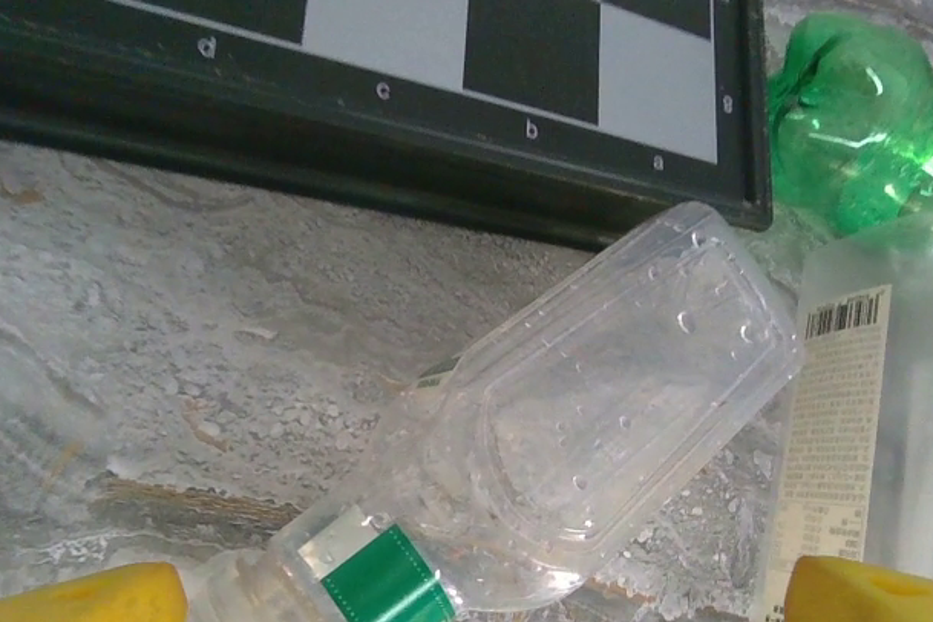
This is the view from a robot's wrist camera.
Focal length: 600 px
(1) The green bottle is the destination. Which way should the green label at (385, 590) be pushed: left or right?
Solution: Right
(2) Does the green label need to move down or up in the image so that it reaches the green bottle?
Solution: Up
(3) Looking at the green label, would the green bottle have to come closer to the camera or go farther from it to end up there?
Solution: Closer
